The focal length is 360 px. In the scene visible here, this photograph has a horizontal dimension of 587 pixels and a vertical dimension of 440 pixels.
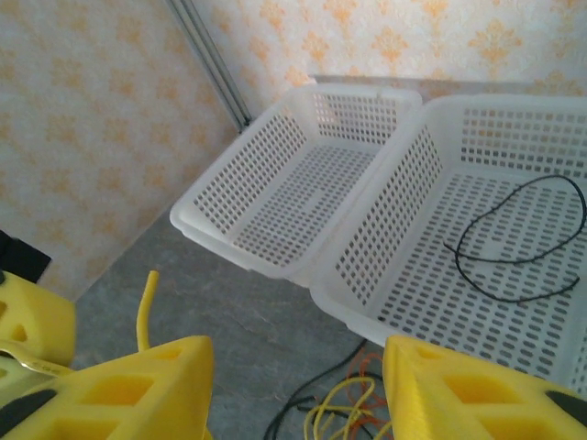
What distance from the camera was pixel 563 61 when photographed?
40.5cm

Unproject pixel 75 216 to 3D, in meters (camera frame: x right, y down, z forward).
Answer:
(-0.426, -0.001, 0.684)

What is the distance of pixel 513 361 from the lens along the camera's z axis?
0.345 m

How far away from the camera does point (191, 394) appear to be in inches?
3.02

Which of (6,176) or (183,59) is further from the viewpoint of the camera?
(183,59)

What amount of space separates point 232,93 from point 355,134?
1.183 ft

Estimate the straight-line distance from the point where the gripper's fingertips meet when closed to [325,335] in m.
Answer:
0.365

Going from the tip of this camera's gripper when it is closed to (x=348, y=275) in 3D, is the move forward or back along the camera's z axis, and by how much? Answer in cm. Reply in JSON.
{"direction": "forward", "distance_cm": 30.3}

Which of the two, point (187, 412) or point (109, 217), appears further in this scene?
point (109, 217)

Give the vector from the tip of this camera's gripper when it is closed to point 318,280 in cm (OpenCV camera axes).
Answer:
(2.1, 2.9, 27.0)

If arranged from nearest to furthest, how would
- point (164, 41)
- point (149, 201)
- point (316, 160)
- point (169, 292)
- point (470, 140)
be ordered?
point (470, 140)
point (169, 292)
point (316, 160)
point (164, 41)
point (149, 201)

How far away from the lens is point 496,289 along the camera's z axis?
39.5 cm

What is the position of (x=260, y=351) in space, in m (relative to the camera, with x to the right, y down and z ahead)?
(-0.046, 0.171, 0.456)

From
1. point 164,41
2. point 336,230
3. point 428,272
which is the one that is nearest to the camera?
point 336,230

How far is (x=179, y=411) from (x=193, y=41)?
814 mm

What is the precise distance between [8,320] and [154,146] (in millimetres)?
693

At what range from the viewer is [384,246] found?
44.0 cm

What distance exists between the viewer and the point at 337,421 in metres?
0.373

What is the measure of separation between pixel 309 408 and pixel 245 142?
16.01 inches

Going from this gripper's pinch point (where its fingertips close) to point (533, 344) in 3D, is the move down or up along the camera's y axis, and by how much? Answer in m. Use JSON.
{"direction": "down", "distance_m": 0.090}

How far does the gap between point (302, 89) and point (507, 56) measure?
32.6cm

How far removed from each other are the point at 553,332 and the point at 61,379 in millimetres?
418

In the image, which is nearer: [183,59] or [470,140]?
[470,140]

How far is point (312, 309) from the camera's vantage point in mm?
469

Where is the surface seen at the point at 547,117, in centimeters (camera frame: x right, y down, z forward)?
(29.7, -11.8, 42.2)

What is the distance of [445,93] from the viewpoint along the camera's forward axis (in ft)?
1.722

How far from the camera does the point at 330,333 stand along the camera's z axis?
439 millimetres
